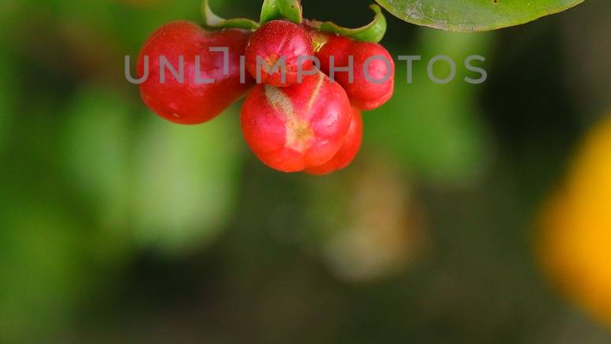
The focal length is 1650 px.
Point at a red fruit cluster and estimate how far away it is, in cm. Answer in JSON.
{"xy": [275, 83], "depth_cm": 20.6}
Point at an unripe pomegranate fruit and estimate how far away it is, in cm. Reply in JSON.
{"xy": [296, 123], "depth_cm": 20.6}
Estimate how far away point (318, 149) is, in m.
0.206
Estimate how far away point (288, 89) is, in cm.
20.7
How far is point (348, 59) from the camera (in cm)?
21.2
